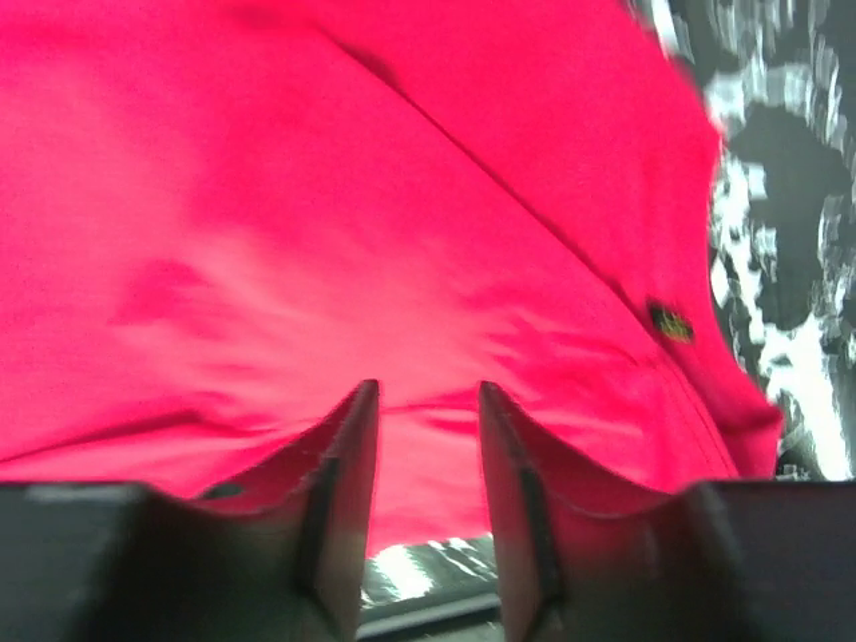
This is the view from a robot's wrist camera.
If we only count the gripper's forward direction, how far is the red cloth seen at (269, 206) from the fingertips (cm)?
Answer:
Approximately 9.3 centimetres.
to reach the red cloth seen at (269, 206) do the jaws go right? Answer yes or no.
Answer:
No.
